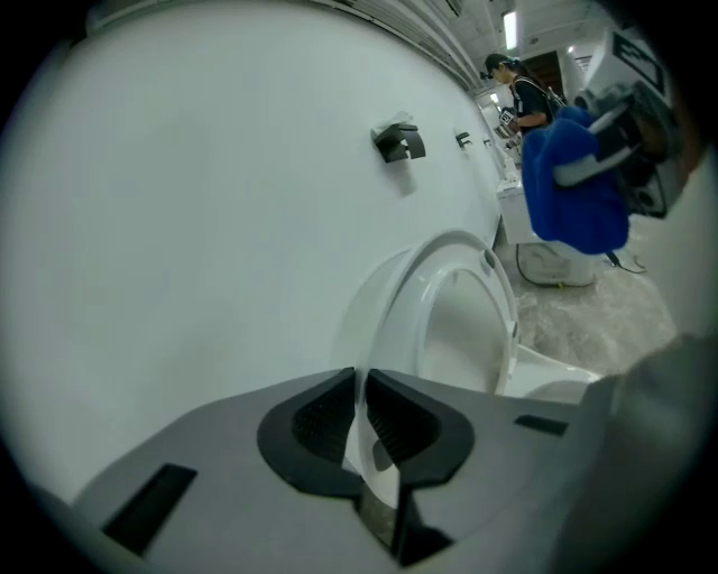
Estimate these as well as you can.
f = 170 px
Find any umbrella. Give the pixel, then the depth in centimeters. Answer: The camera can't see the umbrella from here.
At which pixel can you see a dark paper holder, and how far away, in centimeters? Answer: (398, 141), 45.3 cm
